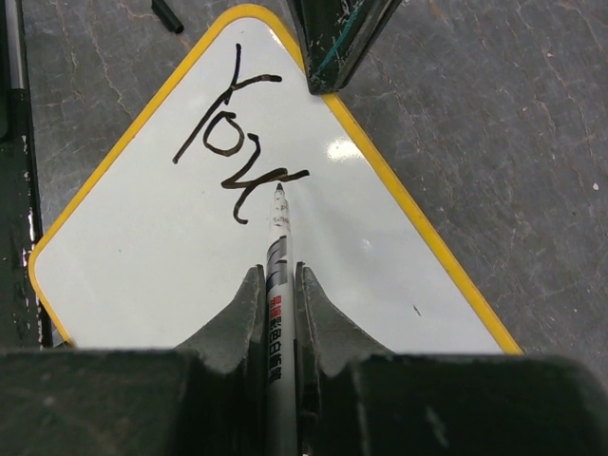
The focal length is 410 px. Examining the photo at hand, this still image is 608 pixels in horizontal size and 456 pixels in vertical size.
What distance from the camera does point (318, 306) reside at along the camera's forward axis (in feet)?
0.337

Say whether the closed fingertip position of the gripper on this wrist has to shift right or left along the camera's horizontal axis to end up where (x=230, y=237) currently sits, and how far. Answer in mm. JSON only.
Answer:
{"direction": "left", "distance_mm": 33}

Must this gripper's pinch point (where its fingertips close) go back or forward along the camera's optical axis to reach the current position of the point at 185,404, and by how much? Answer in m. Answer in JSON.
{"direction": "back", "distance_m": 0.118}

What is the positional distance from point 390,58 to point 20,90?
1.206 ft

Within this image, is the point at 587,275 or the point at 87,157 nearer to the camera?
the point at 87,157

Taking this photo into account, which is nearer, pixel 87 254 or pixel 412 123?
pixel 87 254

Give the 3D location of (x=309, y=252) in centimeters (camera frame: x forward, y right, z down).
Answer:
(20.8, 0.2, 1.2)

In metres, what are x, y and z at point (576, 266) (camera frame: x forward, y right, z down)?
(0.424, 0.276, 0.039)

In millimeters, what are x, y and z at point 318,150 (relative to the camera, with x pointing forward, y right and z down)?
(199, 7, -37)

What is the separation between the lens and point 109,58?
392mm

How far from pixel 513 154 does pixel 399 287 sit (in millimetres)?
319

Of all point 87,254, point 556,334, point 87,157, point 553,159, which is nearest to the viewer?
point 87,254

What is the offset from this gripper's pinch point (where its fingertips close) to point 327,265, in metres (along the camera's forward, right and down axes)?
(0.056, 0.019, 0.001)

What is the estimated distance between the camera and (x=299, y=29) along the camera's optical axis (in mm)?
178

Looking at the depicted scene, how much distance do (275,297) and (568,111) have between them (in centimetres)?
48.4

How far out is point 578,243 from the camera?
430 millimetres

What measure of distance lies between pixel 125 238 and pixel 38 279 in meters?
0.110

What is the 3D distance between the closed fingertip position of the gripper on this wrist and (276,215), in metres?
0.032

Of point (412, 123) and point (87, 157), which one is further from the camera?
point (412, 123)

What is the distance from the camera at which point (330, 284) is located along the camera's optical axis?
207 mm

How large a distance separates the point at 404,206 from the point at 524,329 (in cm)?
29.2

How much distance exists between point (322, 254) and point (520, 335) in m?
0.291

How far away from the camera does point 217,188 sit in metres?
0.226

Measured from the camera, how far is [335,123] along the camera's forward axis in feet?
0.634

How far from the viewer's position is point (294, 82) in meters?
0.198

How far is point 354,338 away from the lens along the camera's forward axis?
0.271 ft

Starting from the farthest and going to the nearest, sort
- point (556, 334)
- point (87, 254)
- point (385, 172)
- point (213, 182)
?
point (556, 334) > point (87, 254) > point (213, 182) > point (385, 172)
